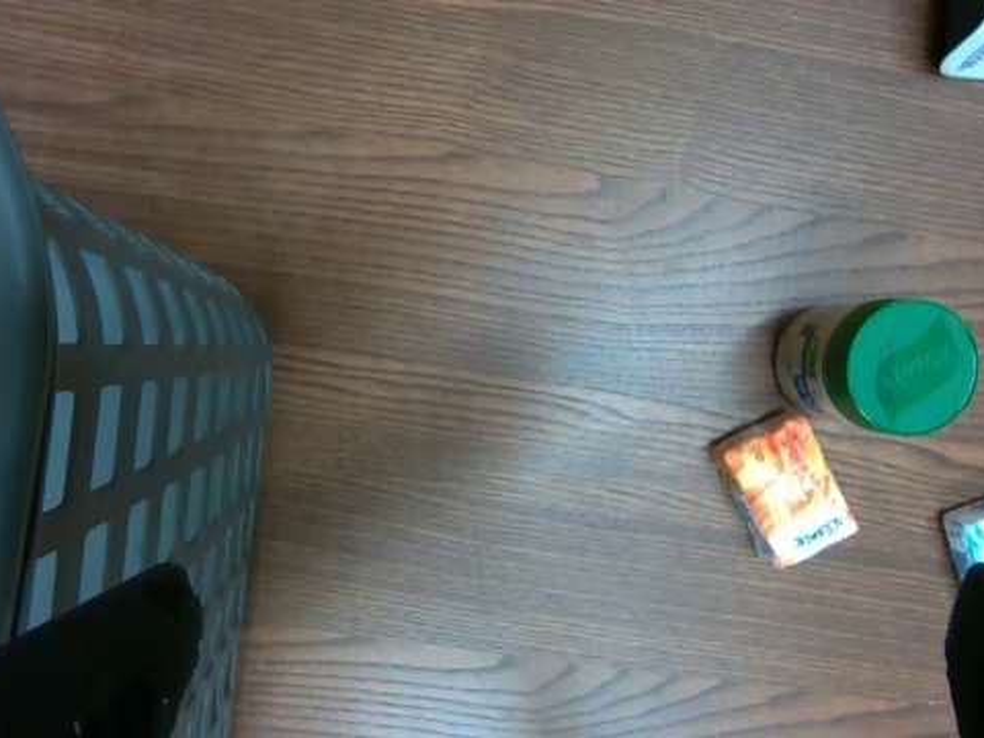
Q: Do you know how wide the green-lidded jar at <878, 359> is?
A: around 0.061 m
